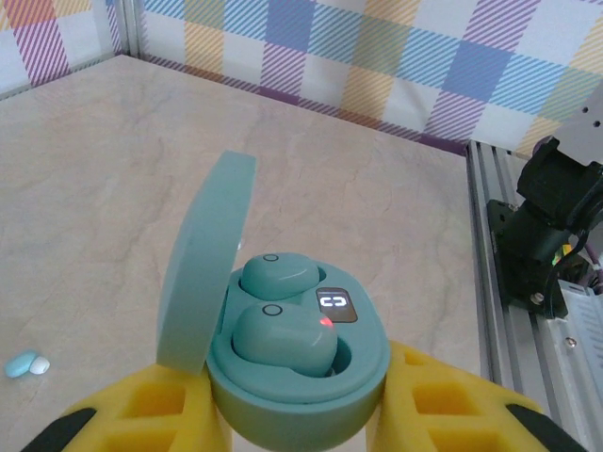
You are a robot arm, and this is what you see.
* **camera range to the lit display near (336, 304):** 3.5 in
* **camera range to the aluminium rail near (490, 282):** 16.8 in
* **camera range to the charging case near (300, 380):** 2.5 in
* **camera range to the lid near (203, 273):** 2.3 in
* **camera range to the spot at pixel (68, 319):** 12.2 in
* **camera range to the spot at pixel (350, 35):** 26.6 in
